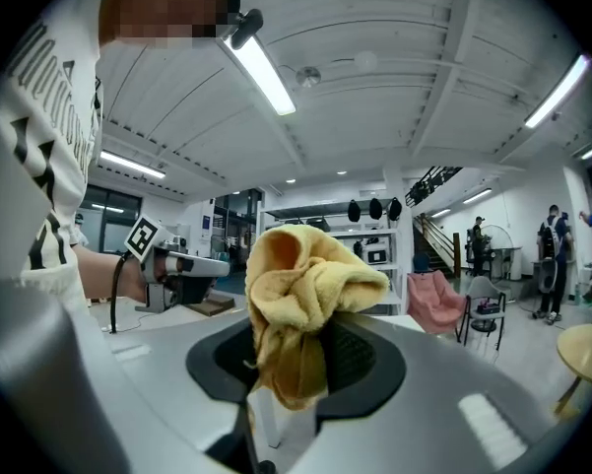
am i right that the surface at <407, 153> is further from camera than the surface at <210, 169>
Yes or no?

no

What distance separates the surface at <240, 183> from the camera? Roughly is fine.

The depth is 3.2 m.

Could you estimate how far the surface at <327, 144> is from the camera? Roughly is fine.

Approximately 2.2 m.

Is the surface at <182, 186> nearer to the point the photo was taken from than the surface at <427, 261>? Yes or no?

no

How far does the camera sit from the surface at <249, 162>? Roughly is fine.

About 2.7 m from the camera.

How far is the surface at <327, 144> located from the surface at <249, 162>? Roughly is fine.

Best guess: 1.5 m.

